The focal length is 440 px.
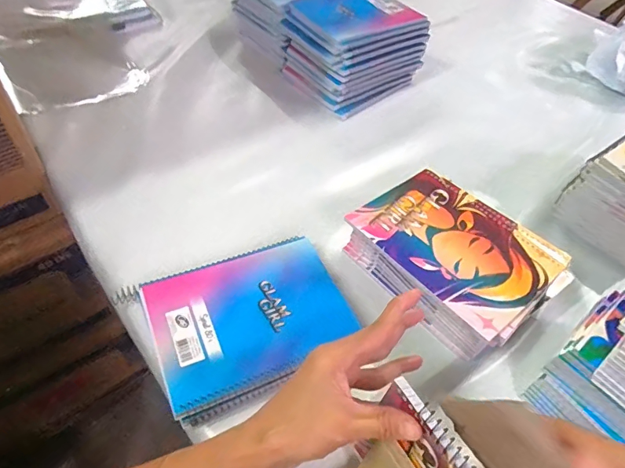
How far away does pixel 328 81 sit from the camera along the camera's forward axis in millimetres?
737

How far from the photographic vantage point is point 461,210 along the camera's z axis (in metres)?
0.519

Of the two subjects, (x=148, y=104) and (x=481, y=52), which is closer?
(x=148, y=104)

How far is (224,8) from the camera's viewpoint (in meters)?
0.948

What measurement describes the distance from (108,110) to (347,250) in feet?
1.533

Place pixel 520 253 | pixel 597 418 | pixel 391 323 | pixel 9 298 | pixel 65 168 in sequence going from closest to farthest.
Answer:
1. pixel 391 323
2. pixel 597 418
3. pixel 520 253
4. pixel 65 168
5. pixel 9 298

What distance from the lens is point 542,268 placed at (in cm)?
47.0

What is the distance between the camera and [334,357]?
1.004 ft

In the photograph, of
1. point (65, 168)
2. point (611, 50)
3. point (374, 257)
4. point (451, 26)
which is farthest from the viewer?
point (451, 26)

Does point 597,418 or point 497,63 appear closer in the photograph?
point 597,418

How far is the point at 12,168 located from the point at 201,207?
250 millimetres

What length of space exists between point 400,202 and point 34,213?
0.530 m

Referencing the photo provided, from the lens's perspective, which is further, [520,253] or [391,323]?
[520,253]

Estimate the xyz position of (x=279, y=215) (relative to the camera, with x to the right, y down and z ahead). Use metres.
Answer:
(-0.047, -0.026, 0.616)

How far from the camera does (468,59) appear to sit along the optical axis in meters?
0.967

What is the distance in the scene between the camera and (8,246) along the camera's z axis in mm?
652

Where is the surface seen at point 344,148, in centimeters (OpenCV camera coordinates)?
(5.1, -13.7, 70.4)

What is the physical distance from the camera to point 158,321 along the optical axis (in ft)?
1.493

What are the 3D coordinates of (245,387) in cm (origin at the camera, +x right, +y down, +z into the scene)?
(-6.3, 14.5, 41.2)

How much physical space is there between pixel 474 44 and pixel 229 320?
35.86 inches

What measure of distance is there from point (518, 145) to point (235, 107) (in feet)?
1.620

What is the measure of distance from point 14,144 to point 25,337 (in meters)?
0.401

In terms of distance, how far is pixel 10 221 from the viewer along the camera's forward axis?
2.067ft
